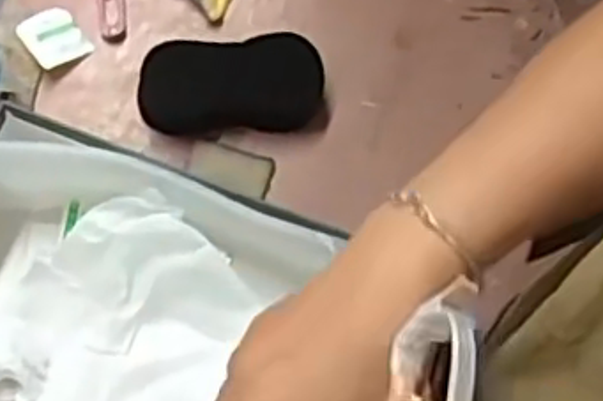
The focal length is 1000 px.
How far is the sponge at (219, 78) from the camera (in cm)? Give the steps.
Endpoints: (137, 90), (324, 80)
Physical size ≈ 13.2 cm
Size in pixels = sqrt((324 - 137)^2 + (90 - 80)^2) = 187 px
Depth = focal length * physical size / size in pixels = 1000 * 13.2 / 187 = 70.6 cm
